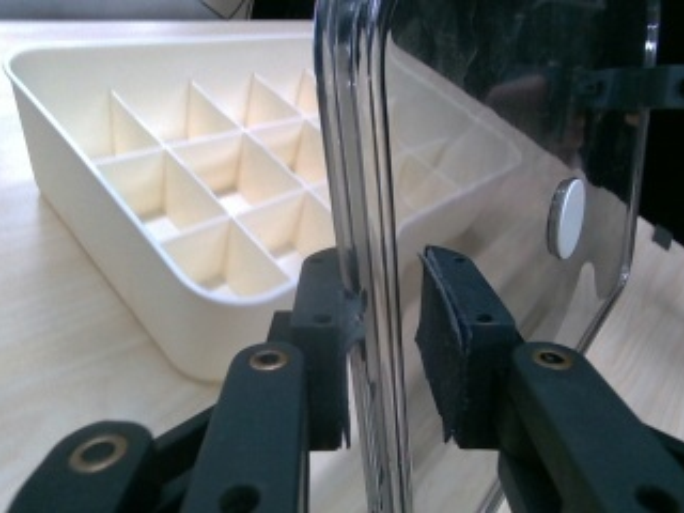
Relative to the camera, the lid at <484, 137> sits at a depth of 184 millimetres.
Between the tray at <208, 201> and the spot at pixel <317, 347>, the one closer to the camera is the spot at pixel <317, 347>.
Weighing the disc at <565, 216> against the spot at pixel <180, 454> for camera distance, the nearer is the spot at pixel <180, 454>.
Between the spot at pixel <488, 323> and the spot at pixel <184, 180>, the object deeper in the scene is the spot at pixel <184, 180>.
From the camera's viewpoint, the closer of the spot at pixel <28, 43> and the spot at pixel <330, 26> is the spot at pixel <330, 26>.
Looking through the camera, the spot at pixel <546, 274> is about 253 millimetres away.
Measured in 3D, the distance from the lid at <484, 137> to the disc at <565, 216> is 100 millimetres.
